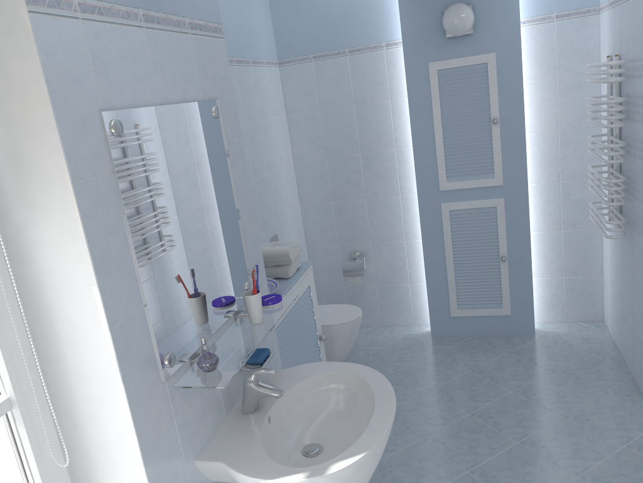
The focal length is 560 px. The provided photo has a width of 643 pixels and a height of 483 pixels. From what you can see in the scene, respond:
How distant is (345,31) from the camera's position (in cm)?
375

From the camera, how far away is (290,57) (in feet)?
12.8

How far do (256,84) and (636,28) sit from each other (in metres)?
2.09

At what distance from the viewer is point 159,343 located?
141 cm

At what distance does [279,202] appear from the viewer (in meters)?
3.76

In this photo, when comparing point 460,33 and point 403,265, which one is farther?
point 403,265

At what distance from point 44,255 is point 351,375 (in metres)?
1.09

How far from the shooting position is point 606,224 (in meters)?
3.55

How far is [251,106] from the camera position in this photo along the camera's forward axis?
341 cm

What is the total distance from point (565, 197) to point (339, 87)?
169 cm

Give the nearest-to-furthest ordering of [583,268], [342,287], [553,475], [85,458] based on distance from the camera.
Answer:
[85,458], [553,475], [583,268], [342,287]

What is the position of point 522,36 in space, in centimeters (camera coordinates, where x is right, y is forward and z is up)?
(126, 349, 128)

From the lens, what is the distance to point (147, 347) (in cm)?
137

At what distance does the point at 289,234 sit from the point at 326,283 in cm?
61

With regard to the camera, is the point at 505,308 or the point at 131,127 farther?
the point at 505,308

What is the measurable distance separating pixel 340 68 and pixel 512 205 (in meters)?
1.48

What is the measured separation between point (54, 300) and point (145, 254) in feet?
0.76

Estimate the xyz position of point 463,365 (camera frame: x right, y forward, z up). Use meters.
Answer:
(0.90, 3.54, -0.79)

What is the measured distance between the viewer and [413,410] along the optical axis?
313 cm

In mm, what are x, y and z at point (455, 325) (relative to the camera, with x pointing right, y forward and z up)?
(945, 3927, -591)

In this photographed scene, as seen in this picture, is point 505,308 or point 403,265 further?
point 403,265

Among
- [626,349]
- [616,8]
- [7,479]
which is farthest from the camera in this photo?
[626,349]

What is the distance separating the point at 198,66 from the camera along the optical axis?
5.64 feet
